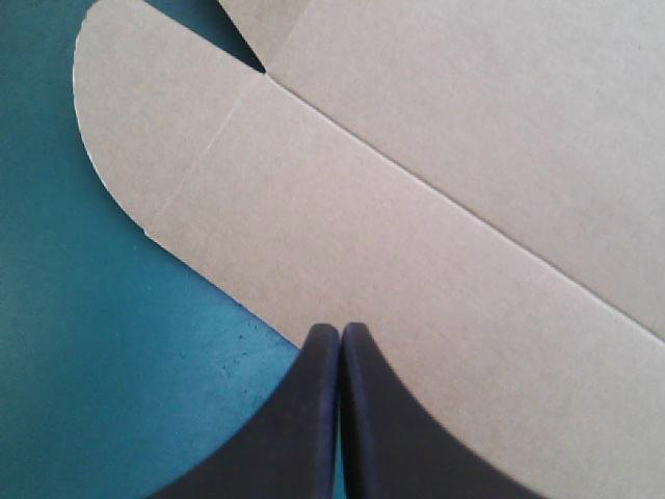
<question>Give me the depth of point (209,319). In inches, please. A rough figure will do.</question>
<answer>10</answer>
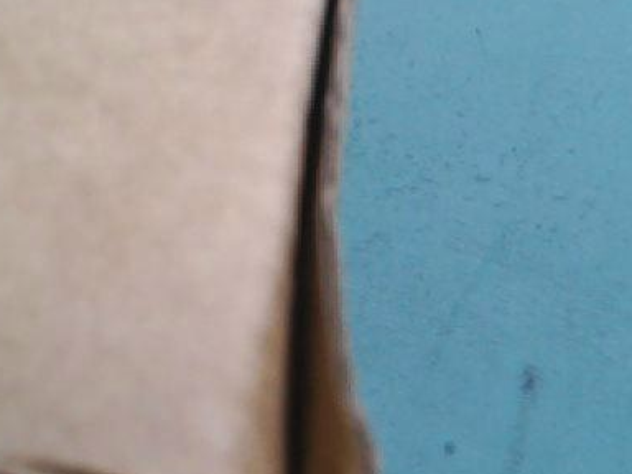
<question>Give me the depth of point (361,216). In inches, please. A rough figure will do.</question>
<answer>12</answer>
